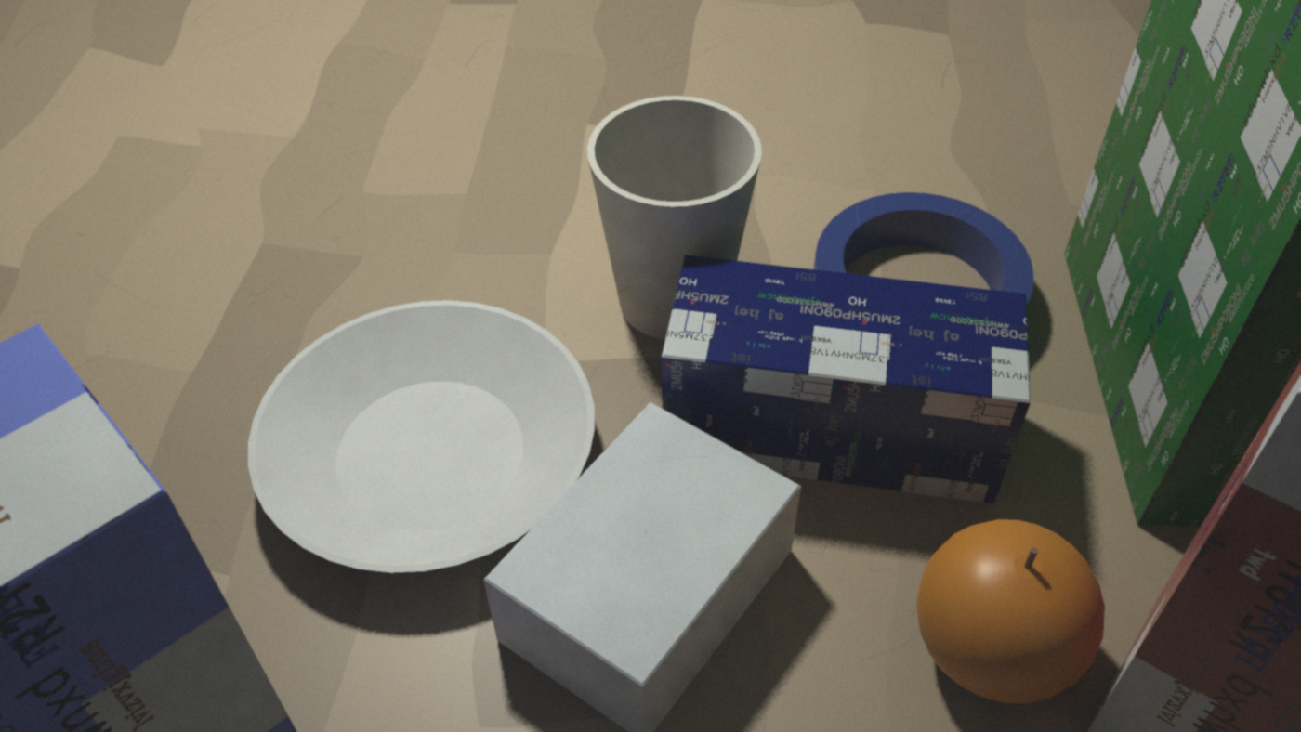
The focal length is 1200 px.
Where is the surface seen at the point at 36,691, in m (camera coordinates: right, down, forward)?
(-0.140, 0.074, 0.273)

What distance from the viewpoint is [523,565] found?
43.5 cm

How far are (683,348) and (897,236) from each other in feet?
0.601

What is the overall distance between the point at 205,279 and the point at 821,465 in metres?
0.321

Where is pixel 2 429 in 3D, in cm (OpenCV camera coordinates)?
(-15.0, 1.5, 27.7)

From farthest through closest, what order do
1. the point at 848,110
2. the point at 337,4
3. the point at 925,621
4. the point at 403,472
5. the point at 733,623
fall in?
the point at 337,4, the point at 848,110, the point at 403,472, the point at 733,623, the point at 925,621

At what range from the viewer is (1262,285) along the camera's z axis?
1.291ft

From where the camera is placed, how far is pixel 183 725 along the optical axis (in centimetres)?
31.8

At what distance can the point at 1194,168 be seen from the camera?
44.9cm

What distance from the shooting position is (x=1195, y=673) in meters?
0.378

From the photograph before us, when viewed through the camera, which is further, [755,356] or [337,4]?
[337,4]

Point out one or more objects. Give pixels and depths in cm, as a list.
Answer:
- box [851,374]: 46.4 cm
- plate [421,436]: 52.8 cm

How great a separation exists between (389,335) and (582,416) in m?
0.104

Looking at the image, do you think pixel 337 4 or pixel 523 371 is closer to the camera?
pixel 523 371

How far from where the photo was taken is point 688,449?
1.539ft

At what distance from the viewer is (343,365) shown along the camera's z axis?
0.541 metres

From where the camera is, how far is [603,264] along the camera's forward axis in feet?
1.984

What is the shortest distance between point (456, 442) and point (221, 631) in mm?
223
